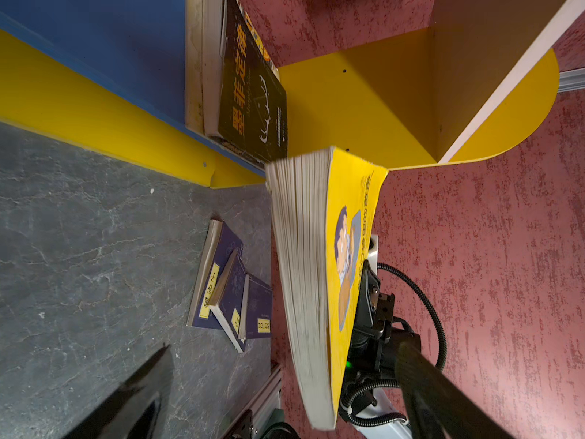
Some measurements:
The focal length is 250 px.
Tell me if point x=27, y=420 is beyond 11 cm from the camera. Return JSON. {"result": true}
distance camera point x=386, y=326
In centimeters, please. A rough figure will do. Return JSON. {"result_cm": 32}
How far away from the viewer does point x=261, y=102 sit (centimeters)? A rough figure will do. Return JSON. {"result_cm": 35}
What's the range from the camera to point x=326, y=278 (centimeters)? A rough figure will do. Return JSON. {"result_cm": 12}
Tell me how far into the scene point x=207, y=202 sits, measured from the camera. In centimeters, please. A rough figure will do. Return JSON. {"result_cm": 48}
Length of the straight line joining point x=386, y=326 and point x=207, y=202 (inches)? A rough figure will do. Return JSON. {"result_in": 14}
